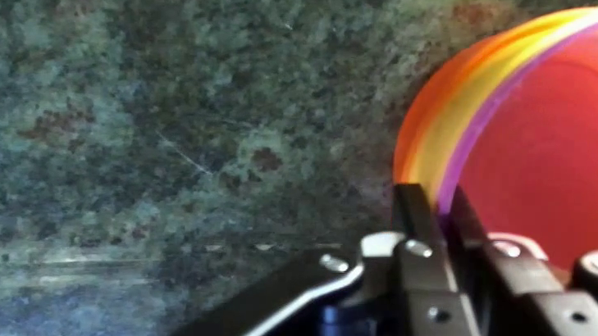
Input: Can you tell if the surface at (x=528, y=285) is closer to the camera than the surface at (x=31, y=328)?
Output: yes
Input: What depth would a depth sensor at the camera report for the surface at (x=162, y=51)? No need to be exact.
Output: 8 inches
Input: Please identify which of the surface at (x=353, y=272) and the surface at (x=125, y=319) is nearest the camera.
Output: the surface at (x=353, y=272)
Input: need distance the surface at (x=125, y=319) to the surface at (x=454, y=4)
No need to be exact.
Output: 7 inches
